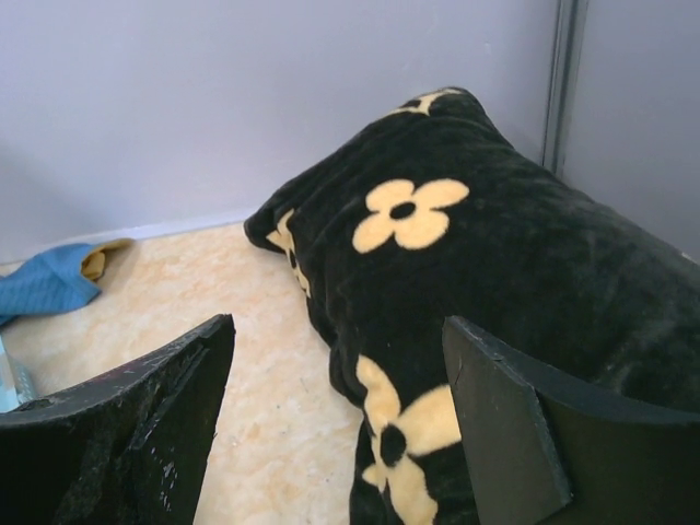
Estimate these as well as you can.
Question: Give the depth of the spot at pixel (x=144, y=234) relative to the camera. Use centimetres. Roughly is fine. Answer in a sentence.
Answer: Seen from the camera, the spot at pixel (x=144, y=234) lies at a depth of 86 cm.

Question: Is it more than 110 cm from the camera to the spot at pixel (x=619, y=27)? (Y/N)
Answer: N

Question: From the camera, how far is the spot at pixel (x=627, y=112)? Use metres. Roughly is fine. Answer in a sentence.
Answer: The range from the camera to the spot at pixel (x=627, y=112) is 0.52 m.

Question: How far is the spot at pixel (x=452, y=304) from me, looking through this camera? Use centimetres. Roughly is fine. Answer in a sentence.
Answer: The camera is separated from the spot at pixel (x=452, y=304) by 31 cm.

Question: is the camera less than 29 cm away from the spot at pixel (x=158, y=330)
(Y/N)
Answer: N

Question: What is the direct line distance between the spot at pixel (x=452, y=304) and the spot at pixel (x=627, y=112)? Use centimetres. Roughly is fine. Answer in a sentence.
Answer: The distance from the spot at pixel (x=452, y=304) to the spot at pixel (x=627, y=112) is 40 cm.

